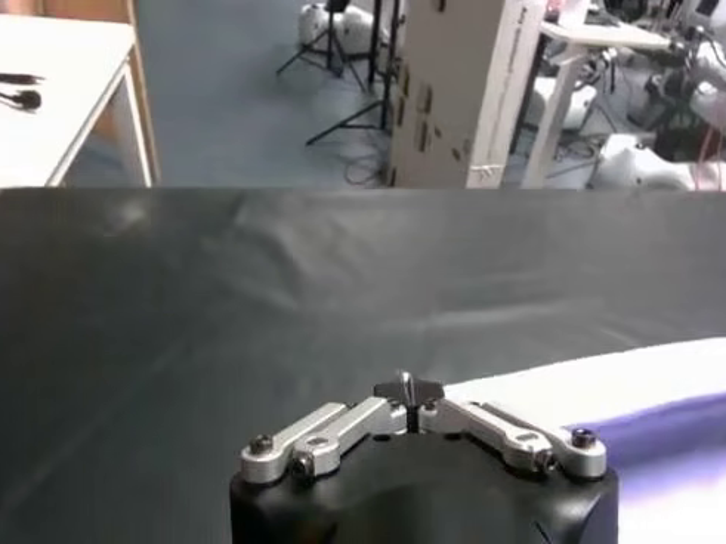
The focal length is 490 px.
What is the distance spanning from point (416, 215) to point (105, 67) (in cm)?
57.7

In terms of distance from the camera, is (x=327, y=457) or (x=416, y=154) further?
(x=416, y=154)

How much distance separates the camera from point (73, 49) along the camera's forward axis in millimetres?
781

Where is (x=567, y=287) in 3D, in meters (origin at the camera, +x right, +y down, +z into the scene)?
(0.181, 0.014, 0.420)

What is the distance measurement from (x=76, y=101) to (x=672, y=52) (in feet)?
5.188

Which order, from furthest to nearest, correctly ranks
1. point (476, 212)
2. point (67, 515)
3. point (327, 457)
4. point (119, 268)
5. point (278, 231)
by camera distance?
point (476, 212) > point (278, 231) > point (119, 268) > point (67, 515) > point (327, 457)

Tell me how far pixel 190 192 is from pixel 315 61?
3.207 m

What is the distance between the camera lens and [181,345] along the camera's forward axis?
0.336m

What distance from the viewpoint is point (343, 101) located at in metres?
2.856

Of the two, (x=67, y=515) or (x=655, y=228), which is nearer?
(x=67, y=515)

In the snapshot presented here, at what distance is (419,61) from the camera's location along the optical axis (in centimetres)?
161.0

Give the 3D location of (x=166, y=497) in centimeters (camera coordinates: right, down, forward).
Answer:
(-10.2, 11.8, 25.7)

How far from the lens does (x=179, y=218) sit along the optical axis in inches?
17.54

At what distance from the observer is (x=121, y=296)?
366mm

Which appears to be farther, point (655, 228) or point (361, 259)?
point (655, 228)

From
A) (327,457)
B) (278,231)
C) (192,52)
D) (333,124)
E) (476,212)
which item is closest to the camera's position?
(327,457)

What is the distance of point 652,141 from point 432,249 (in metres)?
2.110

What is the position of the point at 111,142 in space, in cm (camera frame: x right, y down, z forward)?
(-101.5, -52.2, 200.7)

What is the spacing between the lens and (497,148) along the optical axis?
4.272 ft

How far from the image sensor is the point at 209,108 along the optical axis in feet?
8.480

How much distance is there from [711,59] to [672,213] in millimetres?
1286

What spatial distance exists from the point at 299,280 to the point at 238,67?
310.7 cm

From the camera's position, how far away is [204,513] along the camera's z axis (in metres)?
0.253
